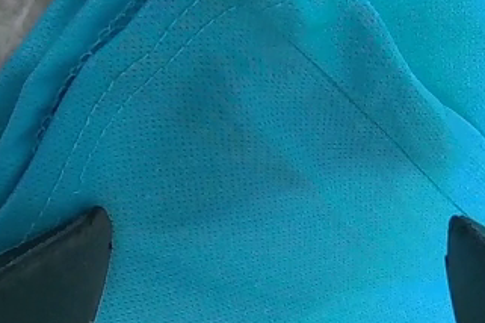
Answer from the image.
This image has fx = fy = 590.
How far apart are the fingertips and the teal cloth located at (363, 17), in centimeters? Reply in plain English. From the end effector fingertips to the teal cloth it is 5.9 centimeters.
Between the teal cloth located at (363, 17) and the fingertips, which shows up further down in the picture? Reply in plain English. In the picture, the fingertips appear further down.
